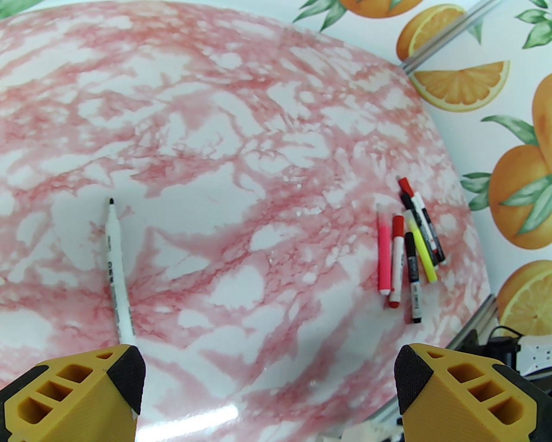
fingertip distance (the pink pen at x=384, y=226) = 0.355 m.
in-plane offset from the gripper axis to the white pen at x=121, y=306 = Left by 0.111 m, then down by 0.075 m.
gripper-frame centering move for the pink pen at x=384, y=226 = Right by 0.186 m, then down by 0.104 m.
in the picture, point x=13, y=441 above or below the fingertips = Below.
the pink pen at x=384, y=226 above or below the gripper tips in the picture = Above.
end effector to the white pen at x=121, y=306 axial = 0.100 m.
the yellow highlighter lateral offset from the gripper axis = Right by 0.269 m.
